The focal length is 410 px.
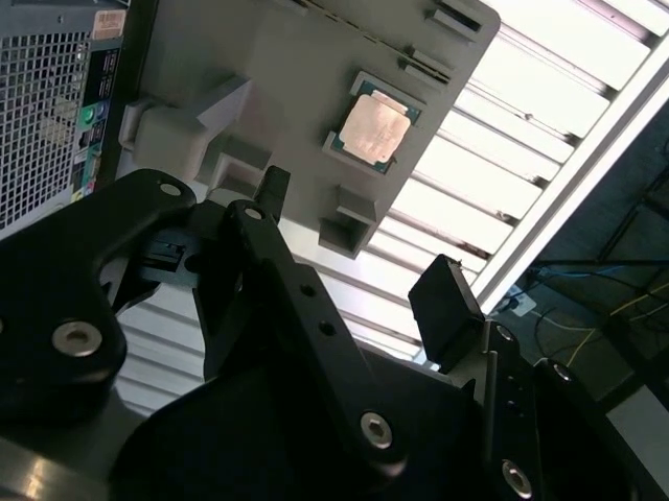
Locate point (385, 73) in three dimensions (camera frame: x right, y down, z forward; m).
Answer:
(0.038, -0.127, 0.299)

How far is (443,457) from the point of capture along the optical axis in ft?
0.237

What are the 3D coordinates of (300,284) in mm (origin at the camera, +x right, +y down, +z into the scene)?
(-7, 8, 87)

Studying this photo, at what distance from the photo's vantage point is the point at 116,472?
52 millimetres

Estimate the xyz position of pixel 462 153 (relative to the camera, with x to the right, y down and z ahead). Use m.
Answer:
(0.105, -0.076, 0.333)

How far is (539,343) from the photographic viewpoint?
1.480m

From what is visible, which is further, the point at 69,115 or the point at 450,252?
the point at 450,252

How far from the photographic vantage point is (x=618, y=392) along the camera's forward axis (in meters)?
1.580

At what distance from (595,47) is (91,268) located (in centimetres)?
35.2

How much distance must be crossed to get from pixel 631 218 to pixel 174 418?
4.909 ft

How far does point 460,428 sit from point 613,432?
0.132ft

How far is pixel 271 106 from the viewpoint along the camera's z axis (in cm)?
31.3

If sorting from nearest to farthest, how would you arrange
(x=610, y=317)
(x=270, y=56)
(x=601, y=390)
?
1. (x=270, y=56)
2. (x=610, y=317)
3. (x=601, y=390)

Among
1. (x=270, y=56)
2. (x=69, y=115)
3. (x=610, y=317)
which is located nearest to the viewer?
(x=69, y=115)

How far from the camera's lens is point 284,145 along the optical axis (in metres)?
0.328

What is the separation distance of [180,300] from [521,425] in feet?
1.266

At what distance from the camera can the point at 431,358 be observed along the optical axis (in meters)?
0.126

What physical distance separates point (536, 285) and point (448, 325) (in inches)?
53.62

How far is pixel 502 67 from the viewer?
0.301m

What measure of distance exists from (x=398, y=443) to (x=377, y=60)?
0.939ft

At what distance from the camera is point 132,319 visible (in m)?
0.427

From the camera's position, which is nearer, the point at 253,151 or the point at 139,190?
the point at 139,190

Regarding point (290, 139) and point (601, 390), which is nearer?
point (290, 139)
